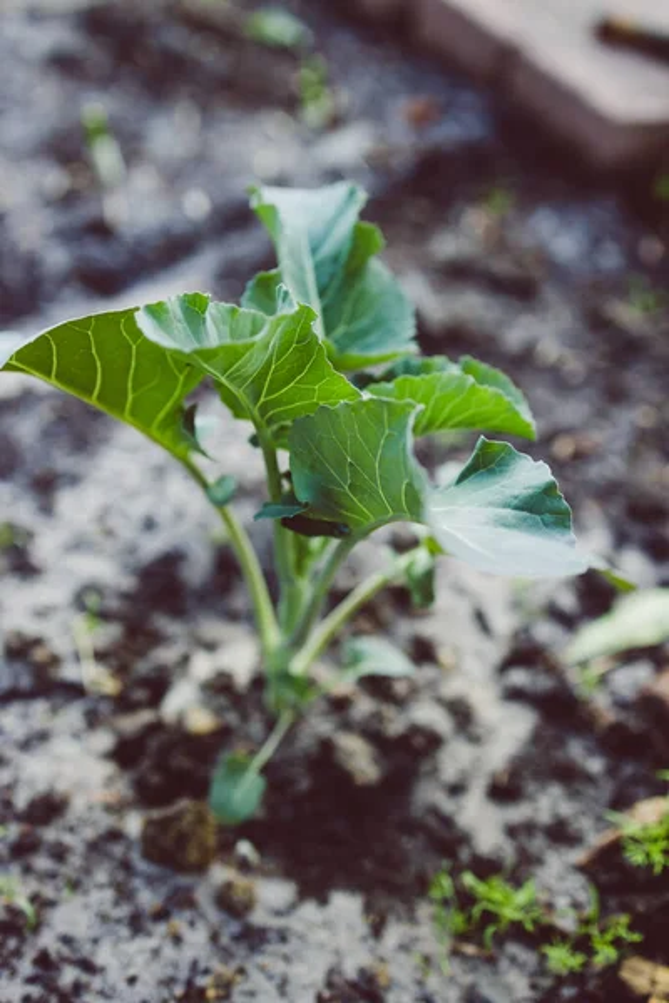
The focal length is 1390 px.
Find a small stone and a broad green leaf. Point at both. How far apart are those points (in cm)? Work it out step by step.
Small stone: at (181, 836), depth ~ 48.9 cm
Broad green leaf: at (251, 356), depth ~ 39.4 cm
Difference across the image ~ 16.2 cm
Depth difference = 48.9 - 39.4 = 9.5 cm
Total distance = sqrt(difference across the image**2 + depth difference**2) = sqrt(16.2**2 + 9.5**2) = 18.8 cm
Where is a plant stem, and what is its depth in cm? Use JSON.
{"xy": [280, 532], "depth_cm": 46.7}
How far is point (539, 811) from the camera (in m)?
0.527
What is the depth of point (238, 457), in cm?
63.1
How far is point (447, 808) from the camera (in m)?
0.524
